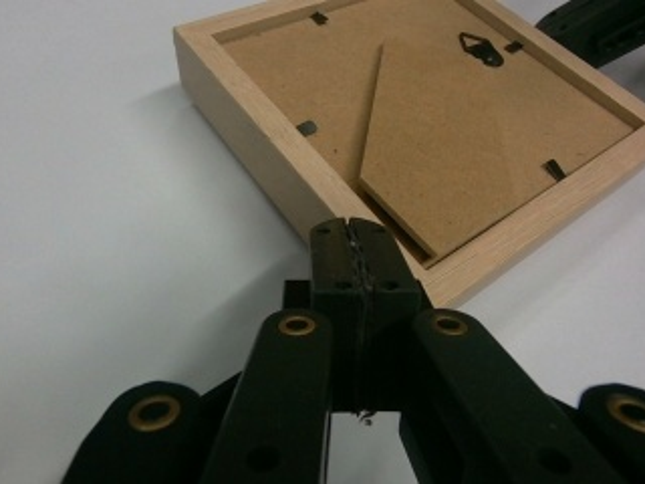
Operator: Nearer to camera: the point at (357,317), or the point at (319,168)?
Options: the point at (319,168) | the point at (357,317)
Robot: the point at (357,317)
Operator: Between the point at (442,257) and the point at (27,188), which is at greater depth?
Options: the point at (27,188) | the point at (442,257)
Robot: the point at (27,188)
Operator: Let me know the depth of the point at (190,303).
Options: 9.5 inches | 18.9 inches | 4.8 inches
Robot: 4.8 inches
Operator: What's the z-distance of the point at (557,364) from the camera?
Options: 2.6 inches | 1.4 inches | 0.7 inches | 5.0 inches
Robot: 5.0 inches
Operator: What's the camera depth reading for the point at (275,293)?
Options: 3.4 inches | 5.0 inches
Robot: 5.0 inches
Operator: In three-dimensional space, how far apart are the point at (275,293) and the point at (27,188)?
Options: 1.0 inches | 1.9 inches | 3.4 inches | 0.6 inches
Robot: 3.4 inches
